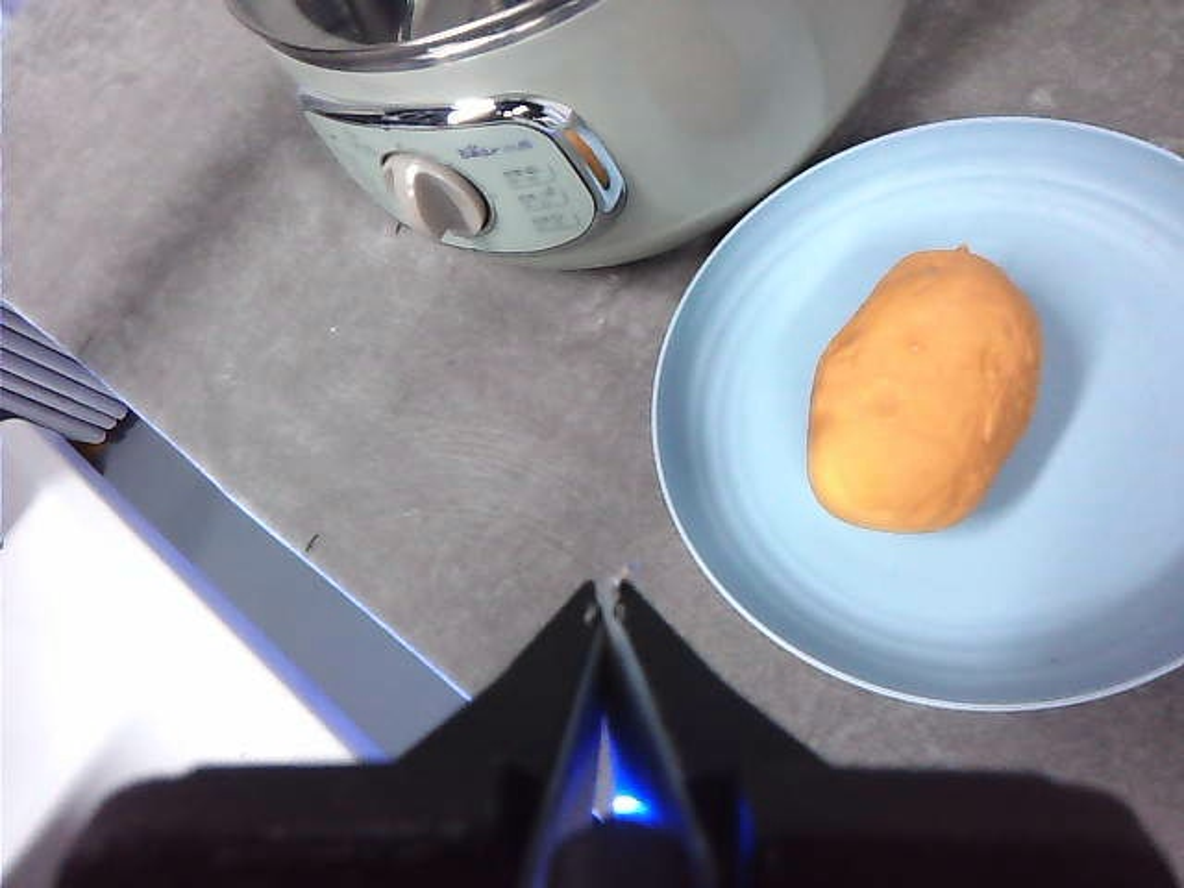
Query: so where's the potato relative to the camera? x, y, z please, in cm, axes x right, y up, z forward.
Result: (9.0, 1.6, 23.5)
